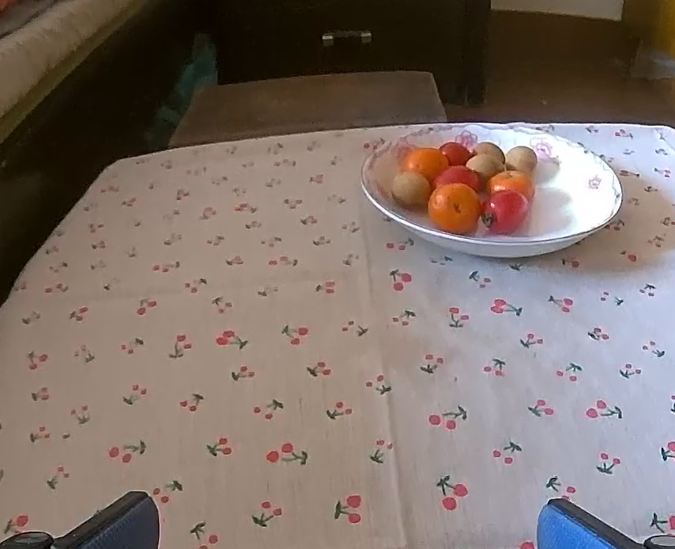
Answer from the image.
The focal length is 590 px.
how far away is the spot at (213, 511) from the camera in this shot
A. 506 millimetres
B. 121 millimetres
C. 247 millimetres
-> C. 247 millimetres
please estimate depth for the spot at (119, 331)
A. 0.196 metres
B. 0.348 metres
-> B. 0.348 metres
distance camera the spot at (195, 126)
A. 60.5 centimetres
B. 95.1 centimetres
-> A. 60.5 centimetres
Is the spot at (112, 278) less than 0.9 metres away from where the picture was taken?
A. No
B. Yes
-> B. Yes
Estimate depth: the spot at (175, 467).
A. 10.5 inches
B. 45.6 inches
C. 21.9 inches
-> A. 10.5 inches
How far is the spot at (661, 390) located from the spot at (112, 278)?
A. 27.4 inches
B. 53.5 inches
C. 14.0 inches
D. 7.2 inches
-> C. 14.0 inches
